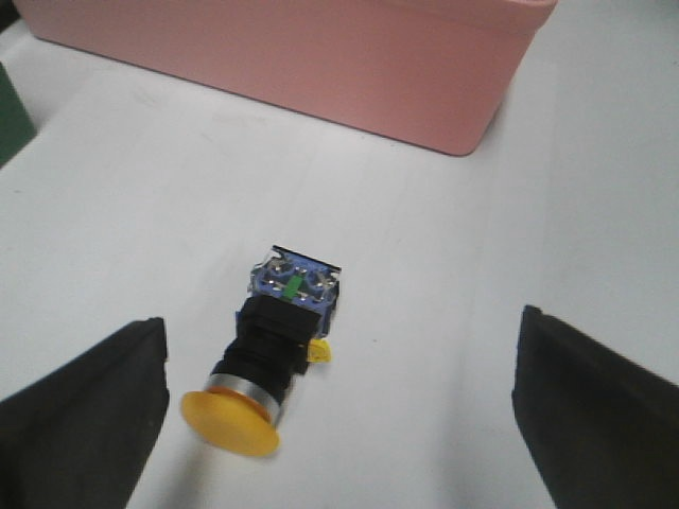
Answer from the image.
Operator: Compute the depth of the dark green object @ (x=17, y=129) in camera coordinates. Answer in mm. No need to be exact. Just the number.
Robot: 269
